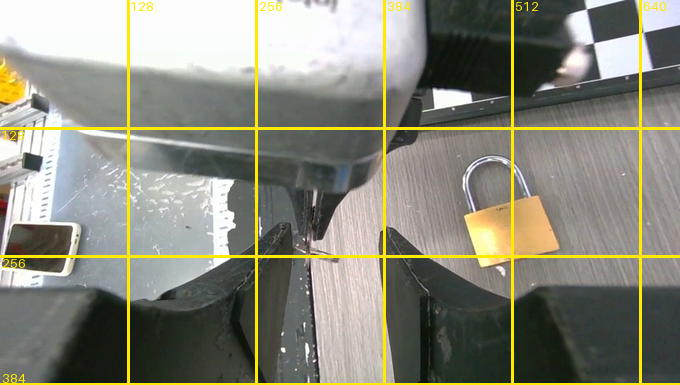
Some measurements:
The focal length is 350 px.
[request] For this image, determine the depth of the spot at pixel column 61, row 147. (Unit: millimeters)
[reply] ~594 mm
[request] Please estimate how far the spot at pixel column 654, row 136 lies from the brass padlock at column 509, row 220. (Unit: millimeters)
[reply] ~140 mm
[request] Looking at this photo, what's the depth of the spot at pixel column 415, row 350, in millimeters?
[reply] ~74 mm
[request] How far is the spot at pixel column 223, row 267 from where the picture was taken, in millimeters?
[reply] ~97 mm
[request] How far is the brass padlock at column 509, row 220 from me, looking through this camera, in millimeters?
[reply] ~306 mm
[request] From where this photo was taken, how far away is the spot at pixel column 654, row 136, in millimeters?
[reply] ~293 mm
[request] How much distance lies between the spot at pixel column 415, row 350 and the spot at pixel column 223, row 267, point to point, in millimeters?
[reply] ~56 mm
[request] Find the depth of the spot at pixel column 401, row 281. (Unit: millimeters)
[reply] ~90 mm
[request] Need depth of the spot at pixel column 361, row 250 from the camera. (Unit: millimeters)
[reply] ~367 mm
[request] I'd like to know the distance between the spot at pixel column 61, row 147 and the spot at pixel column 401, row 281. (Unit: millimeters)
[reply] ~718 mm
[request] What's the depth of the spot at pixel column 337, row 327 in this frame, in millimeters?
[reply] ~359 mm
